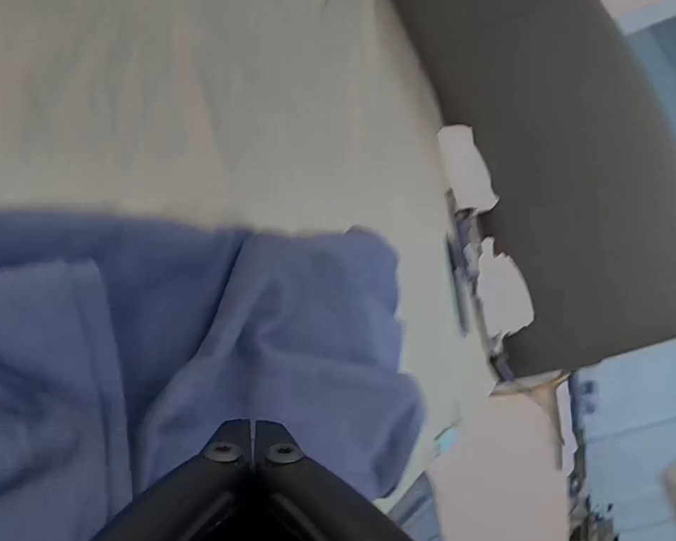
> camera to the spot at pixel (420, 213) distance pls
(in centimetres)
53.8 centimetres
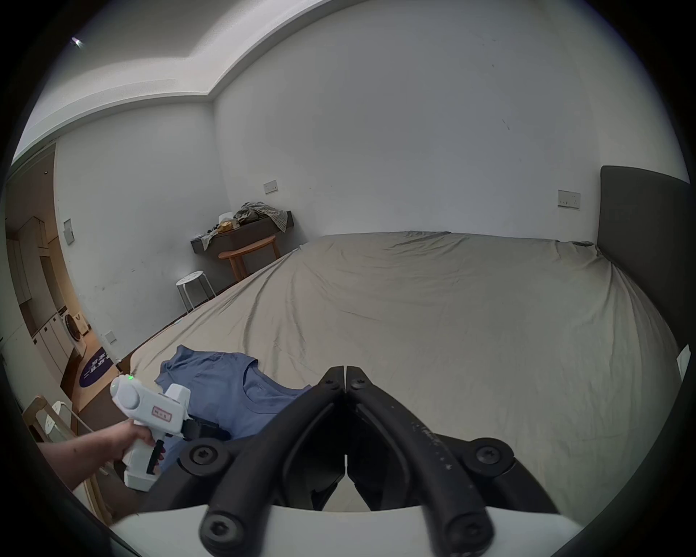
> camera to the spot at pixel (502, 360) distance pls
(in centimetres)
32.4 centimetres
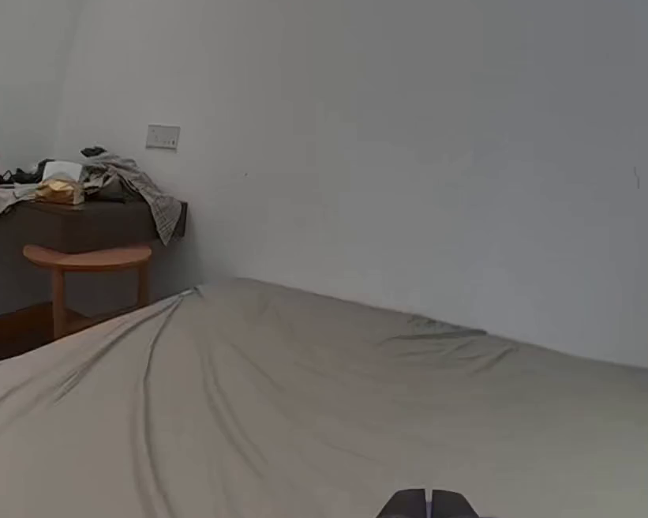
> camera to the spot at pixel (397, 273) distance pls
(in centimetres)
154.1 centimetres
